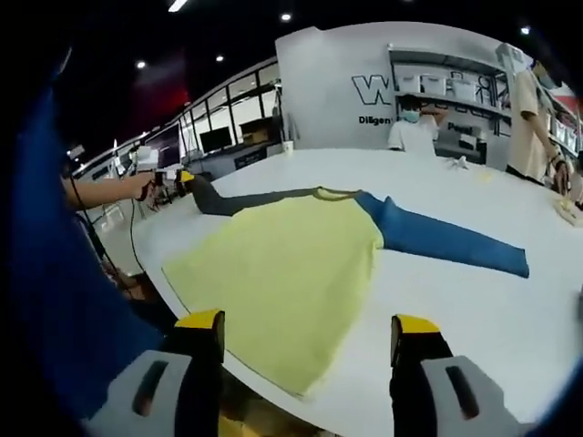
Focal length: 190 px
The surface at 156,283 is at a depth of 28.7 centimeters.
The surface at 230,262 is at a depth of 31.5 centimeters.
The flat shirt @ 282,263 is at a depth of 29.7 centimeters.
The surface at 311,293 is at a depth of 23.9 centimeters.
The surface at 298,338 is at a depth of 18.5 centimeters.
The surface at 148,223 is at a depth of 58.8 centimeters.
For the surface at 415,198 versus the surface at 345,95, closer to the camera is the surface at 415,198.
